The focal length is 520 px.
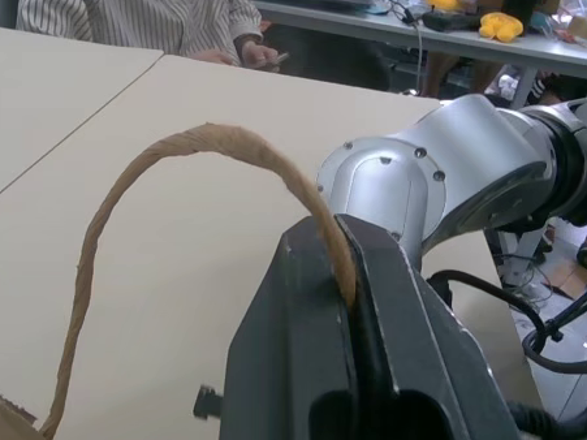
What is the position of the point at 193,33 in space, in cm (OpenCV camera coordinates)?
(-20.4, -38.0, 101.4)

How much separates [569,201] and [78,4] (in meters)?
0.948

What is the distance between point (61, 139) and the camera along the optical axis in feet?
1.702

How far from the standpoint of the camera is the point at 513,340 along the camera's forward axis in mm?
360

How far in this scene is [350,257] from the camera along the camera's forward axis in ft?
0.240

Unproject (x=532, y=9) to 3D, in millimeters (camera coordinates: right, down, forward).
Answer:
(544, -480, 1161)

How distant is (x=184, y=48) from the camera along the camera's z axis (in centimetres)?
101.5

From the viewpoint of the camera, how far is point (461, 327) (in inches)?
2.65

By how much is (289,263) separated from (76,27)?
3.501ft

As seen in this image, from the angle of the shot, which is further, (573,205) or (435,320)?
(573,205)

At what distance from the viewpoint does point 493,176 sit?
0.795 ft

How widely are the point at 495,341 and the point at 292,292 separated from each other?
330 mm

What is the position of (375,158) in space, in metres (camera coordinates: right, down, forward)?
(0.038, -0.030, 0.245)

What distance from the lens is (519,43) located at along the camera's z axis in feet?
3.671

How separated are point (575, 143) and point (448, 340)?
0.913 ft

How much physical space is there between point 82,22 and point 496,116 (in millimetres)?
944

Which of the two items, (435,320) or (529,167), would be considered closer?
(435,320)

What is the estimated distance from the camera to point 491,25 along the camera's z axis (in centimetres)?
111.7

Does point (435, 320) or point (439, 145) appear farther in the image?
point (439, 145)

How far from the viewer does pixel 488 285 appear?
14.86 inches

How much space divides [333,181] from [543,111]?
0.155 metres
